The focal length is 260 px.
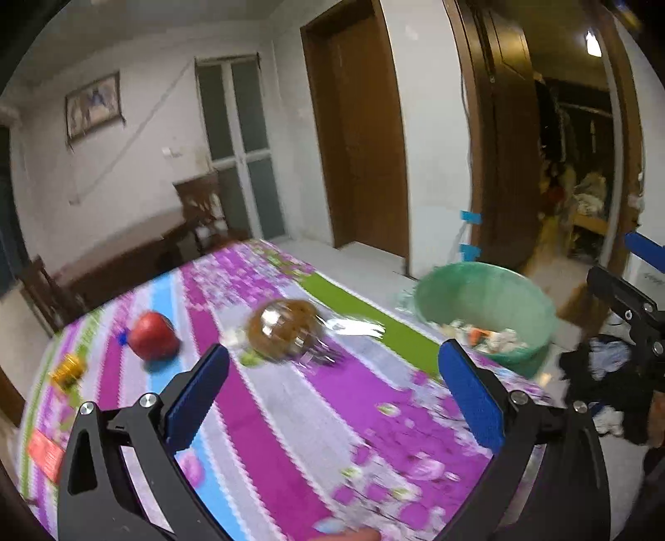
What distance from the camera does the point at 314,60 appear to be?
1.631 m

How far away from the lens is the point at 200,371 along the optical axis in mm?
80

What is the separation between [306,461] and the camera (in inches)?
7.05

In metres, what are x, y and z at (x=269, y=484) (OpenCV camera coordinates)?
(-0.055, 0.178, 0.159)

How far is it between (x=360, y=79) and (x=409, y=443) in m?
2.189

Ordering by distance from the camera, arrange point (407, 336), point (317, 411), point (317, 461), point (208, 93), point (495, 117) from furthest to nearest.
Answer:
1. point (208, 93)
2. point (495, 117)
3. point (407, 336)
4. point (317, 411)
5. point (317, 461)

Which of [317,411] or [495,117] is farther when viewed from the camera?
[495,117]

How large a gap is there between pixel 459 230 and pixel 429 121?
2.118 ft

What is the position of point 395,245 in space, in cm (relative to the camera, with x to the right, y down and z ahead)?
(50.8, -25.3, 212.1)

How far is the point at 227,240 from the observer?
2.009 metres

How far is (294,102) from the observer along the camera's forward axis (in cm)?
203.3

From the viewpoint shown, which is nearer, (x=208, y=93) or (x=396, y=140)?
(x=396, y=140)

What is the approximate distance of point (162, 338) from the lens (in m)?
0.298

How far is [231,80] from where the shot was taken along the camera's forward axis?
185.5 cm

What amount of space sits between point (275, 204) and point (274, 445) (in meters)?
2.705

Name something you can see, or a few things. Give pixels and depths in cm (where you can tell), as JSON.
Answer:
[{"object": "red packet", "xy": [43, 454]}, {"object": "purple floral tablecloth", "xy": [291, 416], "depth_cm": 22.4}, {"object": "red apple", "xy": [151, 335], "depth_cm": 28.9}]

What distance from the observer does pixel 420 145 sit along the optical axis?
50.95 inches

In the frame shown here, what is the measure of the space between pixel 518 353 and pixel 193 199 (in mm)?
2418
